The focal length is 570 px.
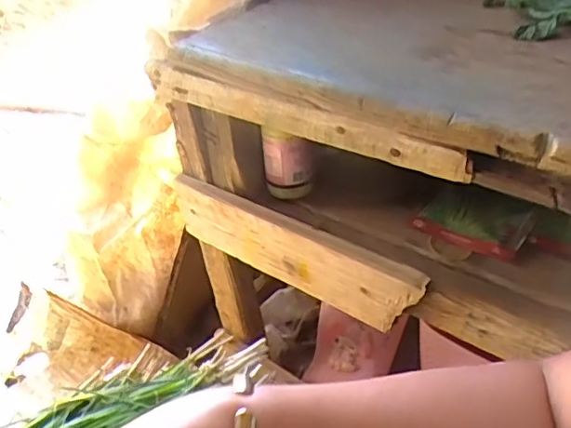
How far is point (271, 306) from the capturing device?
1.01 metres

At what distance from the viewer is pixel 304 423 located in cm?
28.1

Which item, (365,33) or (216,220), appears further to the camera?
(216,220)

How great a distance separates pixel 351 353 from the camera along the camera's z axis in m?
0.87

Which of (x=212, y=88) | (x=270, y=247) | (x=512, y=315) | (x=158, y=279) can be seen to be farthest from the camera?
(x=158, y=279)

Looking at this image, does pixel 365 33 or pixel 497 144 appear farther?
pixel 365 33

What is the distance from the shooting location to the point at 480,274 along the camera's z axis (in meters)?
0.55

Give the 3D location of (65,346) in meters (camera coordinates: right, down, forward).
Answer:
(-0.406, 0.245, 1.054)

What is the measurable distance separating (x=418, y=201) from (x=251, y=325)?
13.22 inches

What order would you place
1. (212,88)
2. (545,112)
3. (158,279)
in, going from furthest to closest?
1. (158,279)
2. (212,88)
3. (545,112)

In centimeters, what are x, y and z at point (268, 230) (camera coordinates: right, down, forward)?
(-1.9, 1.8, 63.2)

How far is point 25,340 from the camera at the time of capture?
42.32 inches

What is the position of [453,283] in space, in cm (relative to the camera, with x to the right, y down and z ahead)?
(16.2, 6.7, 55.0)

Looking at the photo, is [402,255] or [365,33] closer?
[365,33]

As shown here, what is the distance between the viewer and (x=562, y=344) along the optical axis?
48.7 cm

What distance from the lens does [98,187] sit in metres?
0.96

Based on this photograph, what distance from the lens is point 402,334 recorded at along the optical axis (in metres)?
0.84

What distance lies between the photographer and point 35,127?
1.19m

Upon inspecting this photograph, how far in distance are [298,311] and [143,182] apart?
1.132 feet

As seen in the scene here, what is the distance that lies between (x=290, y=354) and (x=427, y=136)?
2.229ft

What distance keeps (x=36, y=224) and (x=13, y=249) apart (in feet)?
0.26

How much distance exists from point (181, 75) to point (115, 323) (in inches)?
22.77

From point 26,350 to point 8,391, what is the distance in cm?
7.7
